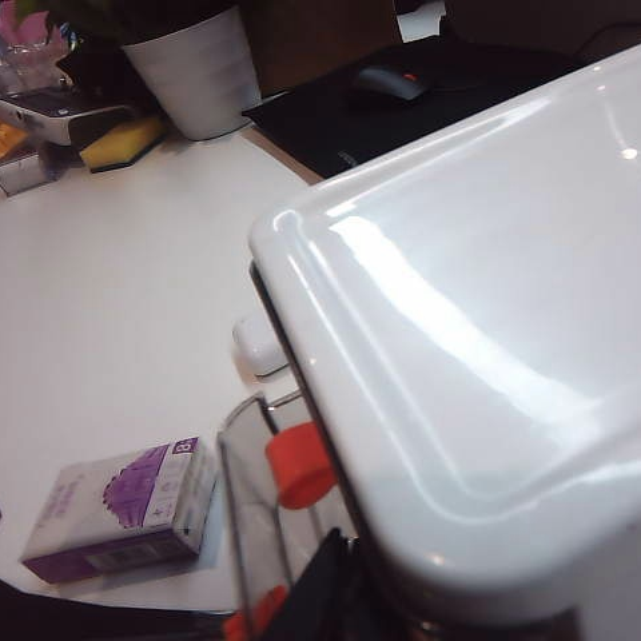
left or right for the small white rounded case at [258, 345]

left

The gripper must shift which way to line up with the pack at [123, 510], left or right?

left

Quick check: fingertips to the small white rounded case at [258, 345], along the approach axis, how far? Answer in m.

0.239 m

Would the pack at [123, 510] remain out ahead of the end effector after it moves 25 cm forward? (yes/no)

no

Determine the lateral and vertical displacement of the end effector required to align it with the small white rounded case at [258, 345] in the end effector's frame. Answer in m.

left by 0.087 m, down by 0.123 m

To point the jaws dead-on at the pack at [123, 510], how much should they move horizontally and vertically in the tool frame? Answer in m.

left by 0.121 m, down by 0.133 m

